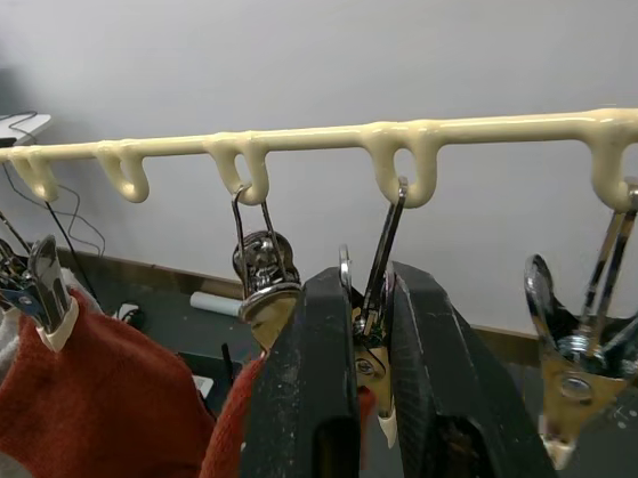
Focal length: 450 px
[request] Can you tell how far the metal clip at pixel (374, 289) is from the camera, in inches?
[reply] Roughly 4.0 in.
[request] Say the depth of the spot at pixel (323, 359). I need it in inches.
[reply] Its depth is about 2.6 in.
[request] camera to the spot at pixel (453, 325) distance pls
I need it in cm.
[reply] I'd estimate 7.4 cm.
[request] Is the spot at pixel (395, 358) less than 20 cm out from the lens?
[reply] Yes.
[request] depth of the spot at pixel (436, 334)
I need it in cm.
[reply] I'd estimate 7.2 cm.
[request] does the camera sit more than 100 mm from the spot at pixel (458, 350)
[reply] No.
